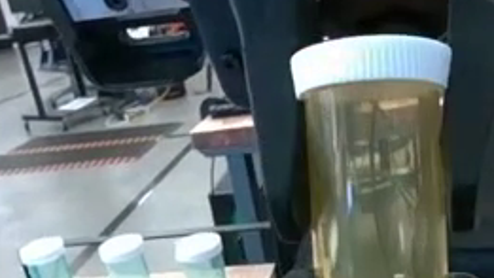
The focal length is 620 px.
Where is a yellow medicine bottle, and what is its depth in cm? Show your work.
Location: (377, 246)
Endpoints: (312, 243), (447, 240)
Size in the image = √((447 − 312)² + (243 − 240)²) = 135 px
True size ≈ 2.2 cm
Depth = focal length × true size ÷ size in the image = 620 × 2.2 ÷ 135 = 10.1 cm
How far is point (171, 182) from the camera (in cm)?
357.9
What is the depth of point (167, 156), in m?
4.040
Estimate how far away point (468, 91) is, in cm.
11.2
